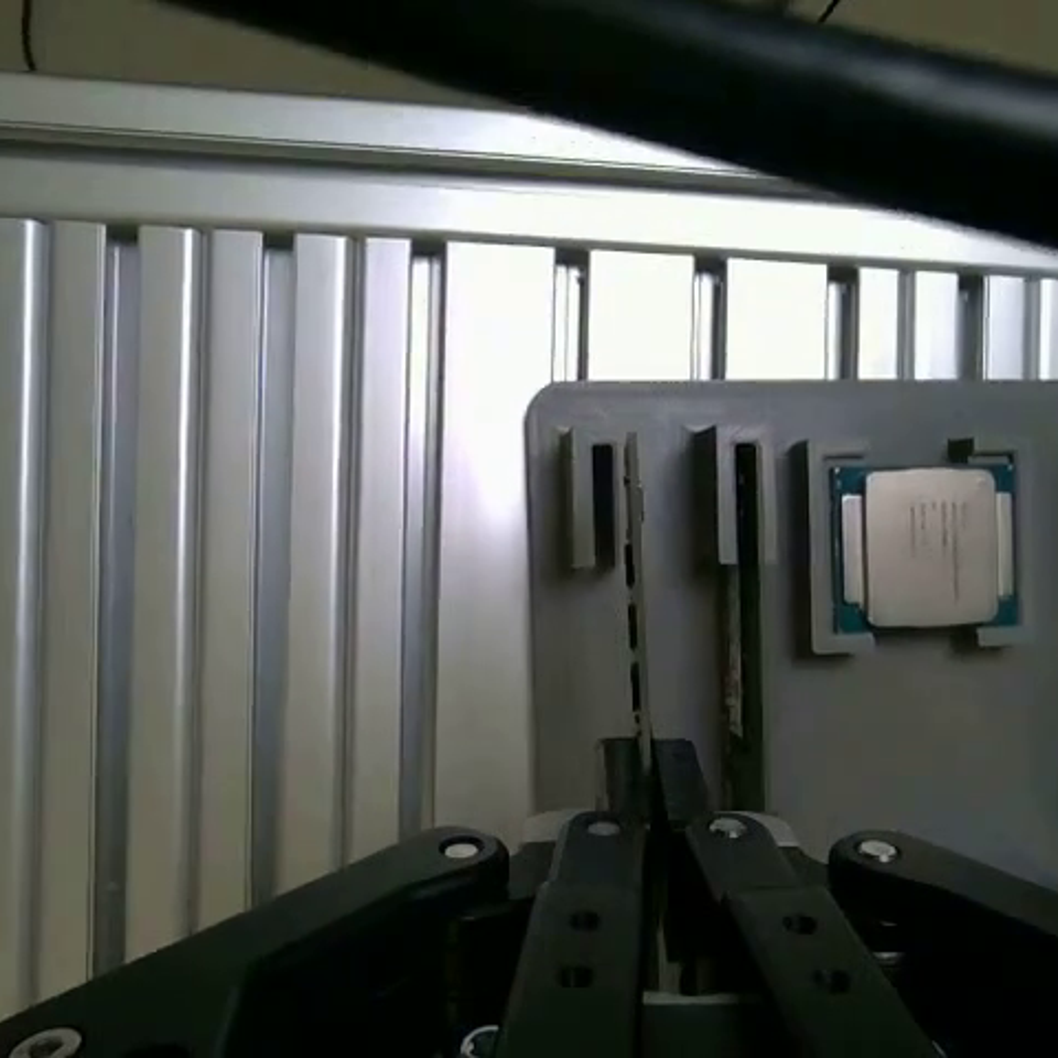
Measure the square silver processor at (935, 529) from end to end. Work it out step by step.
True size ≈ 4.3 cm
Edges: (935, 468), (935, 627)
Size in the image = 627 - 468 = 159 px
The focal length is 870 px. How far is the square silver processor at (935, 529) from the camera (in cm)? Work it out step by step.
Distance = focal length * true size / size in the image = 870 * 4.3 / 159 = 23.5 cm
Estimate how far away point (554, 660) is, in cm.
23.9
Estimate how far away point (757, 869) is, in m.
0.10
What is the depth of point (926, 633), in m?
0.25
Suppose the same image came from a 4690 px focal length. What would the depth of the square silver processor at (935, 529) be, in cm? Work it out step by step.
Distance = focal length * true size / size in the image = 4690 * 4.3 / 159 = 126.8 cm
